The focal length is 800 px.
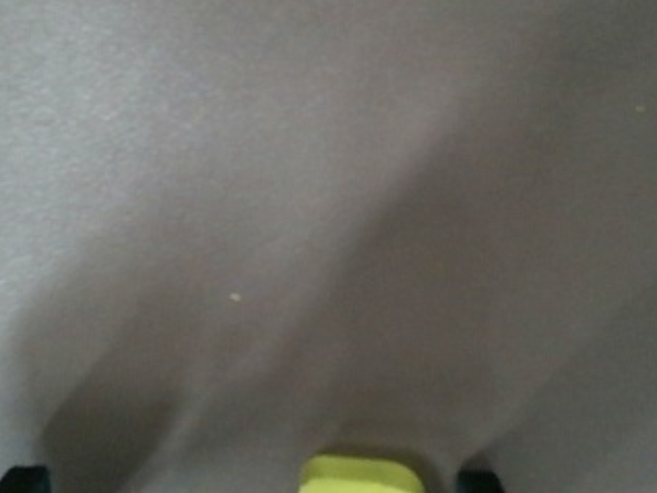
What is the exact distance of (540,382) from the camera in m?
0.144

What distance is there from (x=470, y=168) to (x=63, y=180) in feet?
0.227

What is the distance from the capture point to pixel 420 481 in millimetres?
149

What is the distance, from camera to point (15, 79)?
132 millimetres

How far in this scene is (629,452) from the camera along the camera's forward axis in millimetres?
147

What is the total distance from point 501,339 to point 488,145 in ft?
0.113

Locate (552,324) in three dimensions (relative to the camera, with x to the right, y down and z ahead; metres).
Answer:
(0.039, 0.013, 0.140)

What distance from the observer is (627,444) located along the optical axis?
0.146 meters

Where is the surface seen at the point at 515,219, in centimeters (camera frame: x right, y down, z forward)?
(3.1, -0.5, 13.5)

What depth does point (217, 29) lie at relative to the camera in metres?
0.128

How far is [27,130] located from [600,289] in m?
0.101

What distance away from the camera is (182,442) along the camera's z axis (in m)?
0.150

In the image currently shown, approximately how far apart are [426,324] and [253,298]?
1.21 inches

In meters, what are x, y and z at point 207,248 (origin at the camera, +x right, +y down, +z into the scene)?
(-0.021, 0.000, 0.139)

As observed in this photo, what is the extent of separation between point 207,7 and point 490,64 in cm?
4.7

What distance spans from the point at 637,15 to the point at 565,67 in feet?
0.044

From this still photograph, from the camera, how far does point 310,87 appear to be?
130 mm

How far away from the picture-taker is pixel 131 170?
0.444ft
